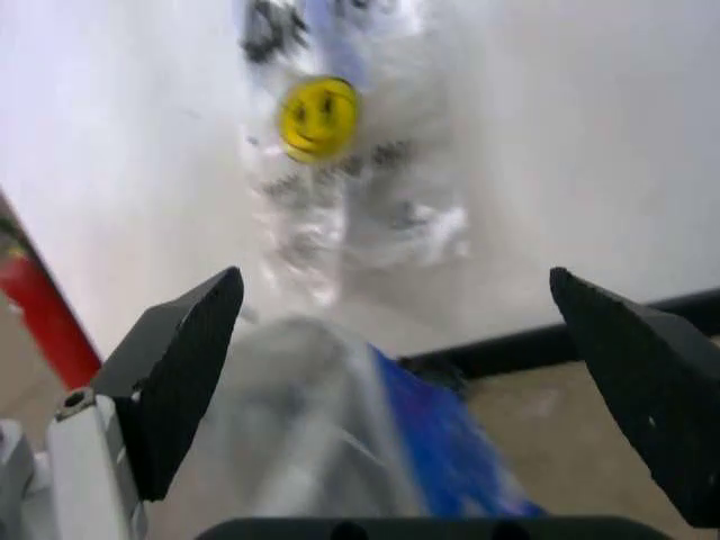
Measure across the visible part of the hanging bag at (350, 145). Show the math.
Real span ≈ 28.7 cm
Edge pixels: (243, 155), (452, 137)
Span in the image = √((452 - 243)² + (155 - 137)²) = 210 px
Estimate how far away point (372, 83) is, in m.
0.42
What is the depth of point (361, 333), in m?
0.62
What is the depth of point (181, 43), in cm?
52.6
